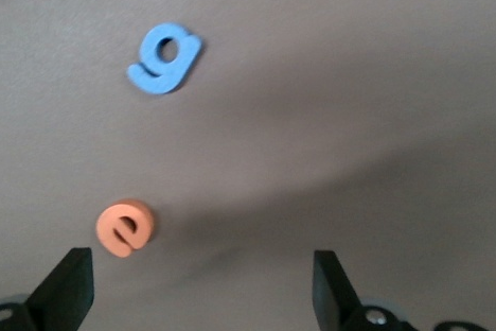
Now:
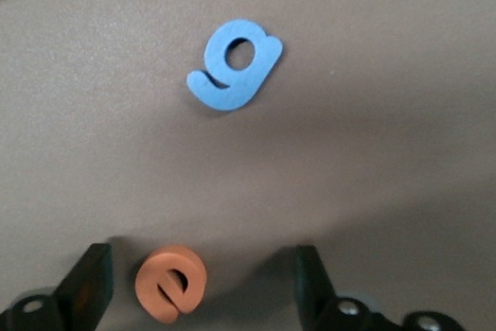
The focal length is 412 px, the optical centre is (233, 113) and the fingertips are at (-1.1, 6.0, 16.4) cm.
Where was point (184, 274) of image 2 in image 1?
[134, 220]
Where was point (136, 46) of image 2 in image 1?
[88, 45]
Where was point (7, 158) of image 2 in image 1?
out of view
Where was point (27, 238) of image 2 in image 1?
[11, 198]
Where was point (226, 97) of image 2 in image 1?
[158, 83]
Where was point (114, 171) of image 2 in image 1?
[77, 143]
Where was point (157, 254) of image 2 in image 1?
[112, 205]
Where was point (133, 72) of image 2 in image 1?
[87, 66]
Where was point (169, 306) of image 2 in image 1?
[123, 244]
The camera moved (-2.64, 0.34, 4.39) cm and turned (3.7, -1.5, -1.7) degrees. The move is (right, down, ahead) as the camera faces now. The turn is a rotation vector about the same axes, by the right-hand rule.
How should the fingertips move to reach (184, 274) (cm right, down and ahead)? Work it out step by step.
In image 1: (134, 220)
Lens distortion: small
With the camera's turn undone = (134, 220) rotated by (-3.7, 1.5, 1.7) degrees = (140, 245)
Shift in x = 140 - 184 = -44 px
Pixels from centre = 140 - 233 = -93 px
Depth = (focal length × move right - pixels from centre × move ahead) / shift = (412 × (-2.64) - (-93) × 4.39) / (-44) = (-1087.68 - (-408.27)) / (-44) = -679.41 / (-44) = 15.4 cm
Right of the camera = (x - centre x) × depth / focal length = (184 - 233) × 15.4 / 412 = -1.8 cm
Down from the camera = (y - centre y) × depth / focal length = (274 - 113) × 15.4 / 412 = 6.0 cm
From the fingertips = (right, down, depth) - fingertips = (-1.8, 6.0, 15.4) - (-1.1, 6.0, 16.4) = (-0.7, 0.0, -1.0) cm
Is that point where the fingertips would close? yes
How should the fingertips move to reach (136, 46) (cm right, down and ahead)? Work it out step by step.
In image 1: (88, 45)
Lens distortion: small
With the camera's turn undone = (88, 45) rotated by (-3.7, 1.5, 1.7) degrees = (103, 69)
Shift in x = 103 - 136 = -33 px
Pixels from centre = 103 - 233 = -130 px
Depth = (focal length × move right - pixels from centre × move ahead) / shift = (412 × (-2.64) - (-130) × 4.39) / (-33) = (-1087.68 - (-570.7)) / (-33) = -516.98 / (-33) = 15.7 cm
Right of the camera = (x - centre x) × depth / focal length = (136 - 233) × 15.7 / 412 = -3.7 cm
Down from the camera = (y - centre y) × depth / focal length = (46 - 113) × 15.7 / 412 = -2.6 cm
From the fingertips = (right, down, depth) - fingertips = (-3.7, -2.6, 15.7) - (-1.1, 6.0, 16.4) = (-2.6, -8.6, -0.7) cm
Is that point where the fingertips would close? no
